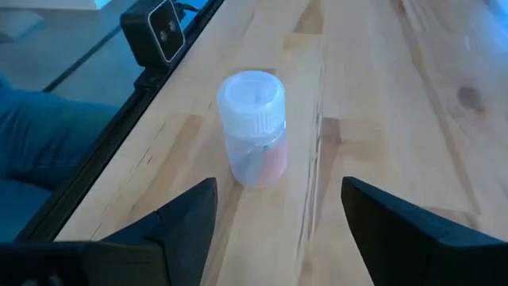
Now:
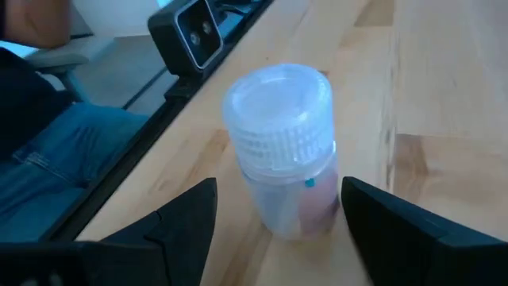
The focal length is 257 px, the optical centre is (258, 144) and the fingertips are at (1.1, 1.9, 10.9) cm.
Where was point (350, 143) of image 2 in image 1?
[293, 122]
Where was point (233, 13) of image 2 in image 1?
[189, 11]
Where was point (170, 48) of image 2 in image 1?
[142, 44]
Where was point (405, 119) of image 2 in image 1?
[328, 106]
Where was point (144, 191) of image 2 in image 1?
[134, 166]
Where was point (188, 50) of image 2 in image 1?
[158, 46]
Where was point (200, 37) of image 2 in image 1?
[167, 34]
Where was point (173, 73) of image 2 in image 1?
[141, 65]
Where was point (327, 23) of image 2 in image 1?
[271, 27]
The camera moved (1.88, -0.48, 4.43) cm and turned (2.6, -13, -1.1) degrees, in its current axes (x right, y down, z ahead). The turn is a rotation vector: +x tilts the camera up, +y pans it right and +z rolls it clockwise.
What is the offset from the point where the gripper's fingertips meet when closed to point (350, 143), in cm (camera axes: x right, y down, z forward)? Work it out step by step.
Match in image 1: (293, 122)
Lens distortion: small
Corrected for the turn = (293, 122) rotated by (-2.6, 13, 1.1) degrees = (356, 134)
Disparity in y = 134 − 143 = -9 px, too small to triangulate
Estimated depth ≈ 13.3 cm
Right of the camera = (x − centre x) × depth ÷ focal length = (350 − 258) × 13.3 ÷ 257 = 4.8 cm
Down from the camera = (y − centre y) × depth ÷ focal length = (143 − 144) × 13.3 ÷ 257 = -0.1 cm
From the fingertips = (right, down, depth) − fingertips = (4.8, -0.1, 13.3) − (1.1, 1.9, 10.9) = (3.7, -2.0, 2.4) cm
Is that point where the fingertips would close? no
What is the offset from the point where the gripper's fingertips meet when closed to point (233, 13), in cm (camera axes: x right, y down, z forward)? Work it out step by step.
Match in image 1: (189, 11)
Lens distortion: small
Corrected for the turn = (189, 11) rotated by (-2.6, 13, 1.1) degrees = (252, 29)
Disparity in x = 252 − 233 = 19 px
Pixels from centre = 252 − 258 = -6 px
Depth = (focal length × move right − pixels from centre × move ahead) ÷ disparity = (257 × 1.88 − (-6) × 4.43) ÷ 19 = (483.16 − (-26.58)) ÷ 19 = 509.74 ÷ 19 = 26.8 cm
Right of the camera = (x − centre x) × depth ÷ focal length = (233 − 258) × 26.8 ÷ 257 = -2.6 cm
Down from the camera = (y − centre y) × depth ÷ focal length = (13 − 144) × 26.8 ÷ 257 = -13.7 cm
From the fingertips = (right, down, depth) − fingertips = (-2.6, -13.7, 26.8) − (1.1, 1.9, 10.9) = (-3.7, -15.6, 15.9) cm
Is that point where the fingertips would close? no
